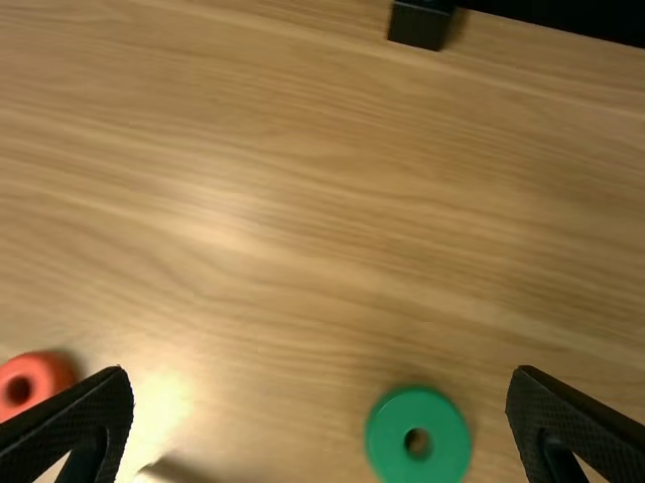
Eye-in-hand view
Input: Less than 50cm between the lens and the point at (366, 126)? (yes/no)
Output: yes
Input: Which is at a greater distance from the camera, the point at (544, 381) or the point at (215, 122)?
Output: the point at (215, 122)
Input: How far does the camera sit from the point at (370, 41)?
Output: 29.9cm
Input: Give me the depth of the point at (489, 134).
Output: 27.5cm
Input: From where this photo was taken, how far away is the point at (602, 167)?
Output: 26.7cm
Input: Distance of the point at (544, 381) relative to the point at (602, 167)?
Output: 25.4cm
